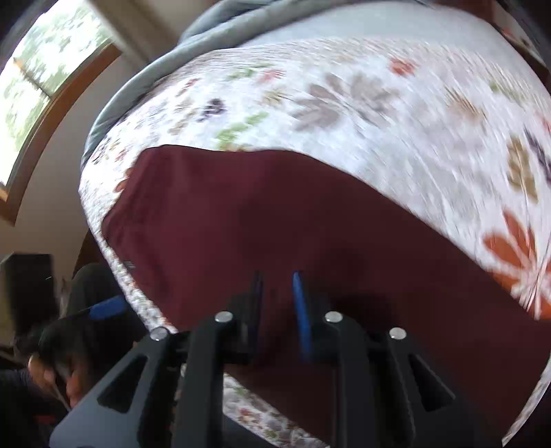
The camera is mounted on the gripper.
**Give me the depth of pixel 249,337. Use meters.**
0.073 meters.

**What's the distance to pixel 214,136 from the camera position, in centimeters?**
33.1 centimeters.

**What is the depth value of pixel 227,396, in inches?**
6.5 inches.

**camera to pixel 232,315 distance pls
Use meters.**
0.081 meters.

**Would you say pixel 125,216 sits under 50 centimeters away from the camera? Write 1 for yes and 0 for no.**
1

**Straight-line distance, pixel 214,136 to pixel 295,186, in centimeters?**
22.2 centimeters.

